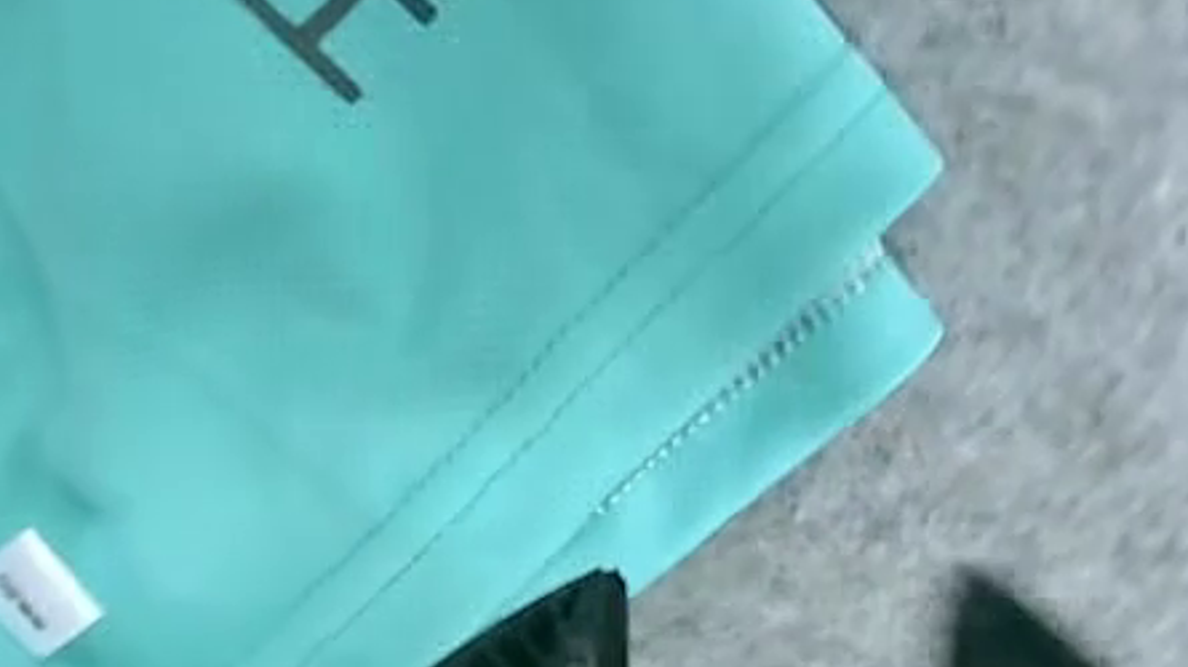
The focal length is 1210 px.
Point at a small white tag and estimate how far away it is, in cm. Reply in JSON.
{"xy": [28, 593], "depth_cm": 16.5}
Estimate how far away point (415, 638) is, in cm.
16.7
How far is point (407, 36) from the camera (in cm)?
15.6
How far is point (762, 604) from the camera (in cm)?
17.4
